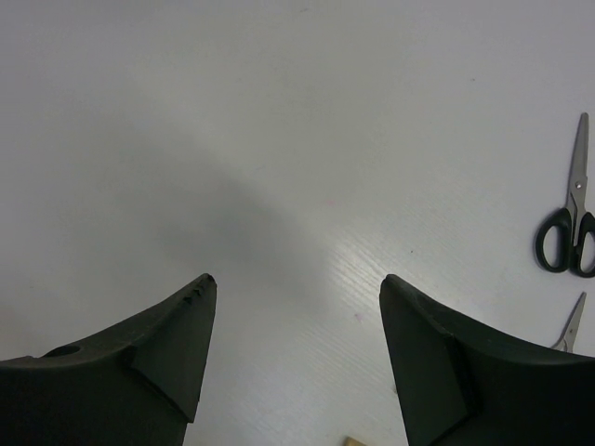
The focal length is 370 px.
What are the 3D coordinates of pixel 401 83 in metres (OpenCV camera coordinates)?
(0.096, -0.138, 0.352)

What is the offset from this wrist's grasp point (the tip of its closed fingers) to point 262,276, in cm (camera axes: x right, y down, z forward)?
(-3.5, 2.4, 19.3)

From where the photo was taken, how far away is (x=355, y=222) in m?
0.344

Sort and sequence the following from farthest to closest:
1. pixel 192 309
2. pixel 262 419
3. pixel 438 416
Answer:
pixel 262 419 > pixel 192 309 > pixel 438 416

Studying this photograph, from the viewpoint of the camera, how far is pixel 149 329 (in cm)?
8.8

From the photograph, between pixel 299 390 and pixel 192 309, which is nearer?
pixel 192 309

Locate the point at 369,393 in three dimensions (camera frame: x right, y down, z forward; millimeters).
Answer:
(62, 155, 335)

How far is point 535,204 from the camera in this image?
345mm

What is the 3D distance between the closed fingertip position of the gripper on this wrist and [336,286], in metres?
0.198

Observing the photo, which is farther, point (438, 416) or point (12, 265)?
point (12, 265)

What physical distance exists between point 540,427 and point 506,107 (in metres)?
0.366

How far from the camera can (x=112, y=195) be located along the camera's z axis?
0.347 meters

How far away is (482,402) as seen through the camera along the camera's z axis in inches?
2.63

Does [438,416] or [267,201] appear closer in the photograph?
[438,416]

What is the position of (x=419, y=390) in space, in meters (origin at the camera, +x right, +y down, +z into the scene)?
(0.033, 0.047, 0.103)

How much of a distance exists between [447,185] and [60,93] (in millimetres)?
384

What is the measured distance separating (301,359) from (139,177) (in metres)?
0.229

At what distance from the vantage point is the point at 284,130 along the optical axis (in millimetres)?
349

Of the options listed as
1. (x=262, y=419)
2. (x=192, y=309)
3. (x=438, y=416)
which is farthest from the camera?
(x=262, y=419)

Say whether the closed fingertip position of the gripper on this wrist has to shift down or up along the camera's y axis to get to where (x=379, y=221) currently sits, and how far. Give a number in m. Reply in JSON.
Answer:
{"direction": "up", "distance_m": 0.027}

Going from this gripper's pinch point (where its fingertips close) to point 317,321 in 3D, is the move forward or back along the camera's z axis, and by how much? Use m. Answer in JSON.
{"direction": "forward", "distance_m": 0.191}

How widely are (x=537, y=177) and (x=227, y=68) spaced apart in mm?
316

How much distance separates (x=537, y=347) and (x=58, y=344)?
0.394m

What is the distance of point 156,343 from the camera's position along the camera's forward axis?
87 mm

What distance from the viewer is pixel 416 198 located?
1.134 ft

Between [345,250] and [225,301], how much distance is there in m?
0.122

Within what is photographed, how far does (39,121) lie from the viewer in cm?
35.1
